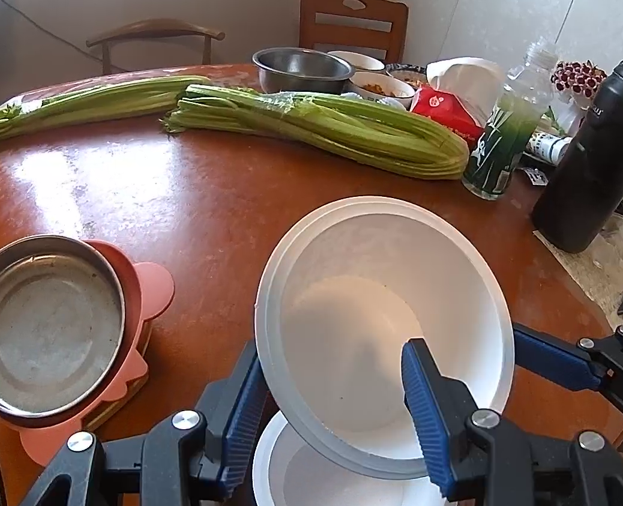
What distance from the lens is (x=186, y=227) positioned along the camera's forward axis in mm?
339

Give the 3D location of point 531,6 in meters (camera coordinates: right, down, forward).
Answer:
(0.575, -0.670, 0.693)

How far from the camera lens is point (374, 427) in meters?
0.146

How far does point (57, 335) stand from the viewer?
0.696 ft

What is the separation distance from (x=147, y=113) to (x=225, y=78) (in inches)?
8.03

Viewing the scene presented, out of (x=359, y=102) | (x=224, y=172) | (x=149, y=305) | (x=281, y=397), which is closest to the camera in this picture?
(x=281, y=397)

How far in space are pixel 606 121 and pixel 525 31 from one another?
0.677 metres

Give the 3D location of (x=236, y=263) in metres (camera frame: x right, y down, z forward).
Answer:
(-0.066, 0.009, 0.319)

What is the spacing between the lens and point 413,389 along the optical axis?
102 mm

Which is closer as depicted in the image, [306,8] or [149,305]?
[149,305]

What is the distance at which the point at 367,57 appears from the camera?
0.654m

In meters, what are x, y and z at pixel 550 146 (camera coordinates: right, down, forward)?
(0.412, -0.188, 0.524)

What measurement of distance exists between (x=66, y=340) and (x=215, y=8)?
129.6 cm

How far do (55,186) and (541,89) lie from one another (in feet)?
1.913

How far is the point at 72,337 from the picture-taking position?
0.708 feet

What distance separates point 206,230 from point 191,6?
115.3 centimetres

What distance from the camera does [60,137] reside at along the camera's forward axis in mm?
418

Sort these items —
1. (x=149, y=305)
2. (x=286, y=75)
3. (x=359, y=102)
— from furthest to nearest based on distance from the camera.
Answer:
(x=286, y=75)
(x=359, y=102)
(x=149, y=305)

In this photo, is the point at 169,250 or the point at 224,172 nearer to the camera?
the point at 169,250

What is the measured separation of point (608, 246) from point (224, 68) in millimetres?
755

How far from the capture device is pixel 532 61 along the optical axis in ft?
1.097

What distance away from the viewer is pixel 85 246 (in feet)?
0.780

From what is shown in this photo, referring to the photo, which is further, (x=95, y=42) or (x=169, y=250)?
(x=95, y=42)
